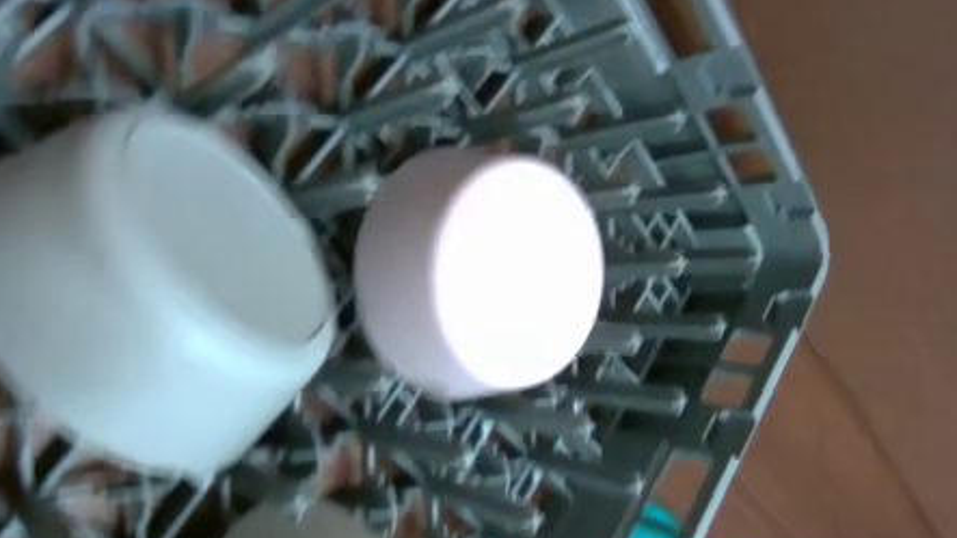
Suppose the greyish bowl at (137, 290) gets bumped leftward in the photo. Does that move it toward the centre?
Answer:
no
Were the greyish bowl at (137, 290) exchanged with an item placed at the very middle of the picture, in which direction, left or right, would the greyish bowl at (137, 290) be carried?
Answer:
right
